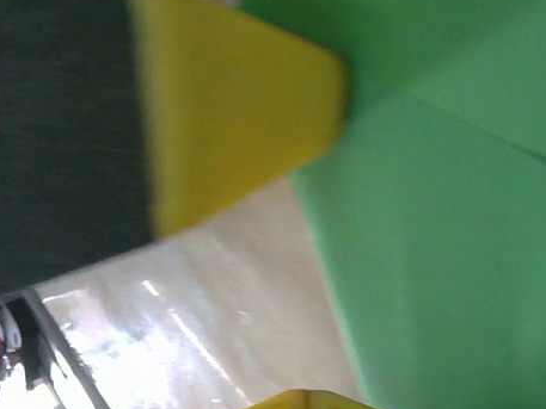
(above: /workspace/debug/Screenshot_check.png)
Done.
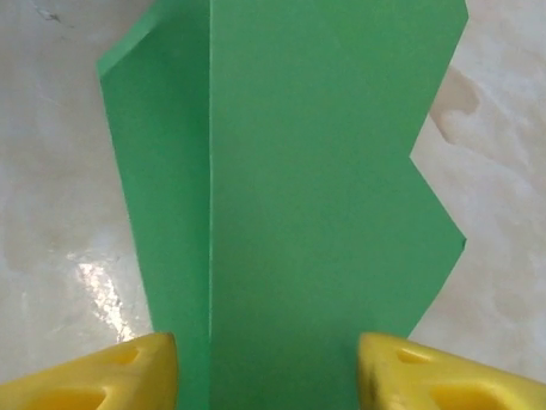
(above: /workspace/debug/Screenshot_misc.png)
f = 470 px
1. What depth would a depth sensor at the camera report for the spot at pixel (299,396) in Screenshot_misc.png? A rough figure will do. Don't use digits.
eleven centimetres
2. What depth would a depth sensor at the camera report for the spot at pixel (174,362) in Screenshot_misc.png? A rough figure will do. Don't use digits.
nine centimetres
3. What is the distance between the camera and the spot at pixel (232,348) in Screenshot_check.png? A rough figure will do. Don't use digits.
thirteen centimetres
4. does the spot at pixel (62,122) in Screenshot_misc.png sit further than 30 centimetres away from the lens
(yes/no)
no
